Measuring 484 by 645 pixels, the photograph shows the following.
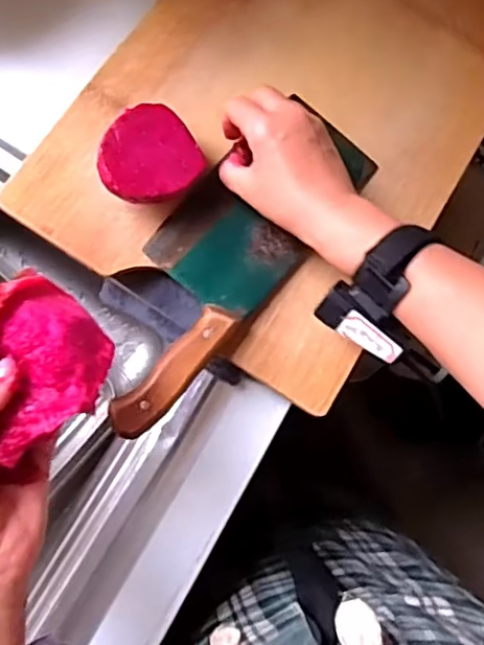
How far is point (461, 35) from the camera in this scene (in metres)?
0.542

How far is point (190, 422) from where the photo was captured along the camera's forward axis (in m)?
0.538

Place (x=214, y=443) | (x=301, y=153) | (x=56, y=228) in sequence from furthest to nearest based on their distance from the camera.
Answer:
(x=214, y=443) → (x=56, y=228) → (x=301, y=153)

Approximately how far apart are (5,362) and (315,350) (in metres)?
0.241

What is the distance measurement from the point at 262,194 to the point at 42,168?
18.8 centimetres

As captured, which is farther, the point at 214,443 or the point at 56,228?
the point at 214,443

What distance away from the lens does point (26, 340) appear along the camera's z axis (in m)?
0.376

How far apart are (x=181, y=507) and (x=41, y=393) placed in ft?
0.691

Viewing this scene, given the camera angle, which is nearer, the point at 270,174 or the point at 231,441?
the point at 270,174

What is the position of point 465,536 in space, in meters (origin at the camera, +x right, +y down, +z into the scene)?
(0.451, 0.415, 1.332)

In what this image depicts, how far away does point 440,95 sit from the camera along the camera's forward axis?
1.777 feet

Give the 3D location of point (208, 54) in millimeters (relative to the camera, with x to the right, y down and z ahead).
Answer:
(-30, -236, 516)

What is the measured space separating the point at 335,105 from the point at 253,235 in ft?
0.487

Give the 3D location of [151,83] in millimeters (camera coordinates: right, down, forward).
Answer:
(-78, -206, 509)

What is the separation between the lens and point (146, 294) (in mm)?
519

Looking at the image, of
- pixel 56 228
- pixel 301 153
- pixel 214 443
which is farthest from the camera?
pixel 214 443

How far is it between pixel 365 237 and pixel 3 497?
0.893 feet

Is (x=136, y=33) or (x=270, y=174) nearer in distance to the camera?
(x=270, y=174)

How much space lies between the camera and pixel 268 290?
501 mm

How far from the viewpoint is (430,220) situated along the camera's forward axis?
1.752 ft

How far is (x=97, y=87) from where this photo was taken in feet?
1.671

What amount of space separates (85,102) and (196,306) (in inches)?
7.71

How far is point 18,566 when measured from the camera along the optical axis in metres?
0.365
